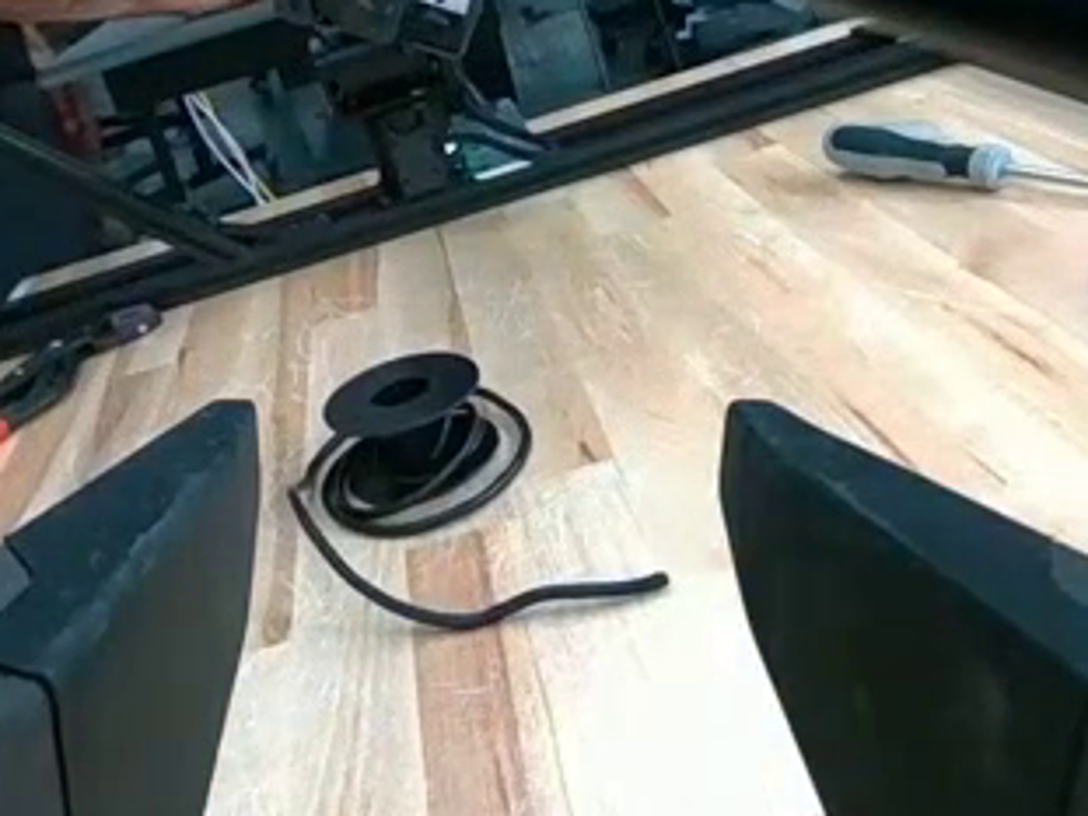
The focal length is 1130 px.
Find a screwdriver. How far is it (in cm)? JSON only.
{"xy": [904, 155], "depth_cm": 58.2}
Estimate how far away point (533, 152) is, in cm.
76.9
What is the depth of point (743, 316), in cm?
51.1
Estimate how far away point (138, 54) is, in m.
1.05
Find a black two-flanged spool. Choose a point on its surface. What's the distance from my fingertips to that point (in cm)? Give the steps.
Where the fingertips would meet: pixel (502, 444), depth ≈ 10.9 cm
Black two-flanged spool: pixel (421, 460), depth ≈ 45.5 cm
Ahead = object depth − fingertip depth = 45.5 − 10.9 = 34.6 cm
Right of the fingertips ≈ 0.1 cm
Down from the fingertips ≈ 6.5 cm
Straight-line distance = √(ahead² + right² + down²) = √(34.6² + 0.1² + 6.5²) = 35.2 cm
